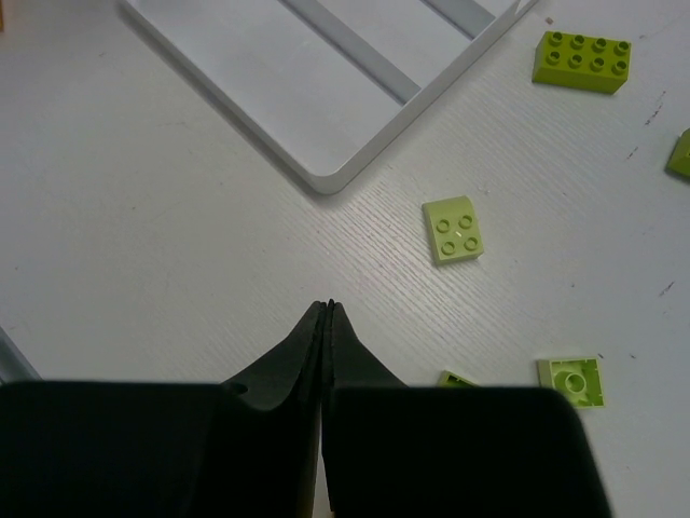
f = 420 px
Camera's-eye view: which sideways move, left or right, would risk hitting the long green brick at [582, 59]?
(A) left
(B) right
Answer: B
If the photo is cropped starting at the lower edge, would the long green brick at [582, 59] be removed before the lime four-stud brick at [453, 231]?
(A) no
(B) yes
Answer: A
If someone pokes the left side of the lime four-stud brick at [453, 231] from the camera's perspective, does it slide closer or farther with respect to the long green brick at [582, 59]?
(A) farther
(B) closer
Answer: B
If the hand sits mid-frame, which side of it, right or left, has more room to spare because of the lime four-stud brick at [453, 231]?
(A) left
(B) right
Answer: A
